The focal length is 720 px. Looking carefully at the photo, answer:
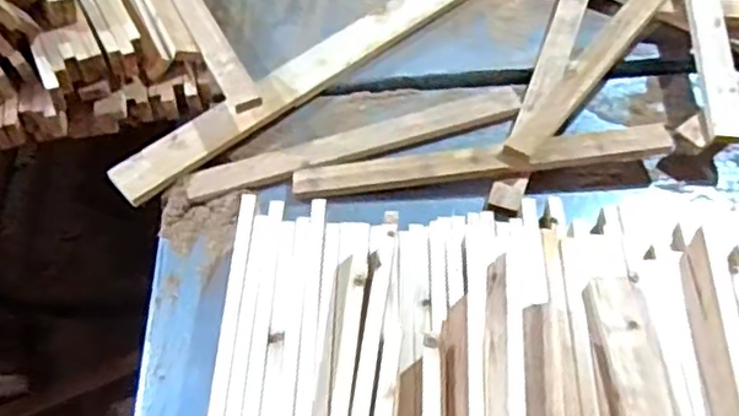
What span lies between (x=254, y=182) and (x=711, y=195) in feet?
1.930

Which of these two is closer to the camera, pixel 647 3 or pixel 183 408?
pixel 183 408

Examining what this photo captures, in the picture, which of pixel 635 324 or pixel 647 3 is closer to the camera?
pixel 635 324

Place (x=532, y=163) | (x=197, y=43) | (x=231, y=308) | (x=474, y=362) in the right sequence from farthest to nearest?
(x=197, y=43), (x=532, y=163), (x=231, y=308), (x=474, y=362)

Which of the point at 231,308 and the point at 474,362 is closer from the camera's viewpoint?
the point at 474,362

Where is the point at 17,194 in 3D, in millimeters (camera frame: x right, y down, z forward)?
(-822, -31, 1651)

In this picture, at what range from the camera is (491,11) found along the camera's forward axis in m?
1.129

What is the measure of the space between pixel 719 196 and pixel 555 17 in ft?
1.163

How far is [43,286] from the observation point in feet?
5.225

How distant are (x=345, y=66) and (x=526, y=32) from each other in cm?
27.1

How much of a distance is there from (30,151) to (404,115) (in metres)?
1.094

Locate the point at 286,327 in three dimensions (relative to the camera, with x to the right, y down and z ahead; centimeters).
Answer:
(-8.8, 12.6, 75.4)

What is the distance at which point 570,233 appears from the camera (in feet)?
2.751

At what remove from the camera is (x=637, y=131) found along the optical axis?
93.8cm

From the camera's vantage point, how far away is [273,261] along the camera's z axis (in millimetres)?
805

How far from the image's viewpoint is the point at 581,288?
77.1cm

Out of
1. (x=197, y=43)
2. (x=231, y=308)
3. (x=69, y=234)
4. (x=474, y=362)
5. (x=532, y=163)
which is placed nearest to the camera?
(x=474, y=362)

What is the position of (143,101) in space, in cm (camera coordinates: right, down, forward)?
(-31.7, -14.8, 100.0)

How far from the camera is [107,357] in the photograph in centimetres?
152.1

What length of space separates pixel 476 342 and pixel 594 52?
50.5cm

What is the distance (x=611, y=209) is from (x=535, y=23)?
0.345m

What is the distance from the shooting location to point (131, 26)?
100.5 centimetres

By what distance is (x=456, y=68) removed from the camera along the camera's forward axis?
1.070 metres
